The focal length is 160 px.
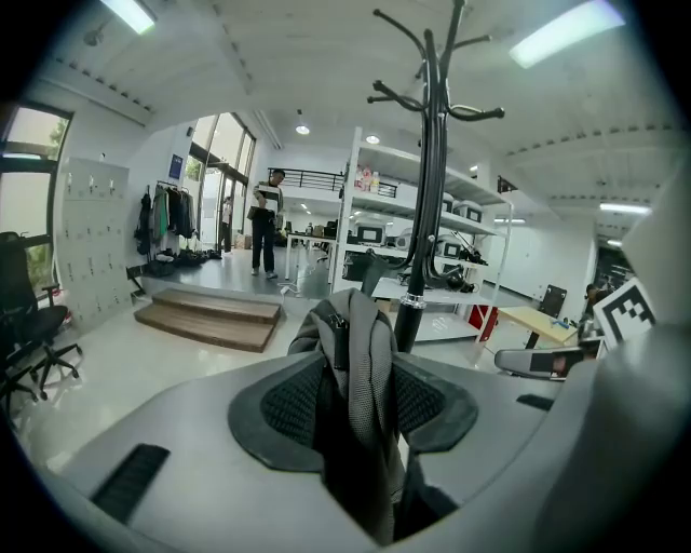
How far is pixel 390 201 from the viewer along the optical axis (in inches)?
47.99

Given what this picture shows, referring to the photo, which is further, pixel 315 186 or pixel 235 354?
pixel 315 186

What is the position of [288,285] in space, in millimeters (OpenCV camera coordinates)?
(-866, 163, 2293)

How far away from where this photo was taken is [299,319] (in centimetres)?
194.3

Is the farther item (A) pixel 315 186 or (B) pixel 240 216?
(A) pixel 315 186

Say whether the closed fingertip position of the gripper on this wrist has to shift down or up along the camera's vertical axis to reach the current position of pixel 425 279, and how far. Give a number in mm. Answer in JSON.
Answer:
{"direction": "up", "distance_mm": 45}

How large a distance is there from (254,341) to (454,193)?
2752mm

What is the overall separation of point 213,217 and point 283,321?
426.8 centimetres

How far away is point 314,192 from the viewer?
6.680 meters

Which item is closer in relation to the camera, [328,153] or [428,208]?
[428,208]

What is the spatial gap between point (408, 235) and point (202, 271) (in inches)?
127.92

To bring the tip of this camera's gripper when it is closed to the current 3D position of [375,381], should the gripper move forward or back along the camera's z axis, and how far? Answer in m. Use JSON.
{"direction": "back", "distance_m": 0.026}

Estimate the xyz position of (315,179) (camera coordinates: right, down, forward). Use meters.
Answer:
(-1.428, -4.186, 6.527)

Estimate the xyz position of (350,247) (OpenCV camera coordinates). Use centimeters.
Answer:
(1.7, -20.9, 126.0)

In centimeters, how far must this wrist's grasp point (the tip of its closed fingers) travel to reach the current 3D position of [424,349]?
190.3

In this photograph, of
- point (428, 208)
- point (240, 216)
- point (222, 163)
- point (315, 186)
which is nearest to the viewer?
point (428, 208)

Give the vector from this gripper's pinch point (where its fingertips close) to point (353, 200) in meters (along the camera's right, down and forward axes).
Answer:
(0.040, -0.711, 1.257)

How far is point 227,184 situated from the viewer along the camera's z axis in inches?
162.94

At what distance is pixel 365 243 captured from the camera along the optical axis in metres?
1.493

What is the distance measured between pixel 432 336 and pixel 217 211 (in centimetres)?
572.8

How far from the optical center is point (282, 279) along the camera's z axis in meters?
2.551

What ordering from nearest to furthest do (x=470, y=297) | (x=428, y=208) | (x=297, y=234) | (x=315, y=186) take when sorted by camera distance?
(x=428, y=208) → (x=470, y=297) → (x=297, y=234) → (x=315, y=186)

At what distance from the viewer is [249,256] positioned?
13.221ft

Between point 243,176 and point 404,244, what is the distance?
6.382 metres

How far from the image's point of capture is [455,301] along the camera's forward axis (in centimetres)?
156.4

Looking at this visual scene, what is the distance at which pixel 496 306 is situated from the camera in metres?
1.655

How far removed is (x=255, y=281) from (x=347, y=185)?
1.934 metres
